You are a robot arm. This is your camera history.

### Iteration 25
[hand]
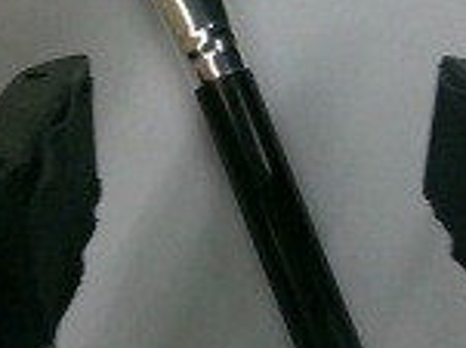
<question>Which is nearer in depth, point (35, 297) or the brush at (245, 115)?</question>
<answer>The nearer one is point (35, 297).</answer>
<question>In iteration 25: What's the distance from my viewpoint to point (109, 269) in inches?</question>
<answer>Approximately 5.2 inches.</answer>

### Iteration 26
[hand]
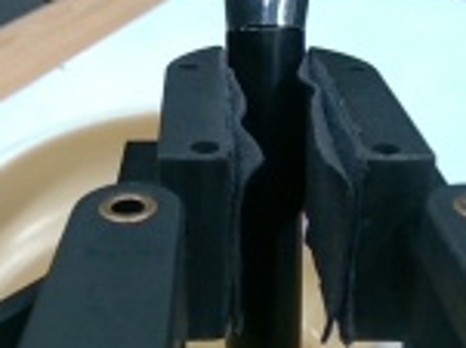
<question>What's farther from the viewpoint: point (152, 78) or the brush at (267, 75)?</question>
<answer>Farther: point (152, 78)</answer>
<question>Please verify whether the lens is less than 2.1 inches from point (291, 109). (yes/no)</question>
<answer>no</answer>
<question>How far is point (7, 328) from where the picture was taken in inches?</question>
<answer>About 2.8 inches.</answer>
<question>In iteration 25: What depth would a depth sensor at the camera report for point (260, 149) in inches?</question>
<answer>The depth is 4.9 inches.</answer>
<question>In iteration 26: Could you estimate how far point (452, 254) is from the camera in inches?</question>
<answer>Maybe 2.7 inches.</answer>
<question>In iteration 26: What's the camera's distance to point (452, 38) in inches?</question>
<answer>Close to 15.5 inches.</answer>
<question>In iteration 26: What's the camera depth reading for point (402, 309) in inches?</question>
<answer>3.3 inches from the camera.</answer>
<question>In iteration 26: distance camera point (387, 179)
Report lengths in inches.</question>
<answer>Around 3.1 inches.</answer>
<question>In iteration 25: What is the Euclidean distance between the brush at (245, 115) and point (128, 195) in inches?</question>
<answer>Around 1.1 inches, point to point.</answer>
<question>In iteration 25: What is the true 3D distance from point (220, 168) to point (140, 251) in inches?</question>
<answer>Best guess: 0.9 inches.</answer>
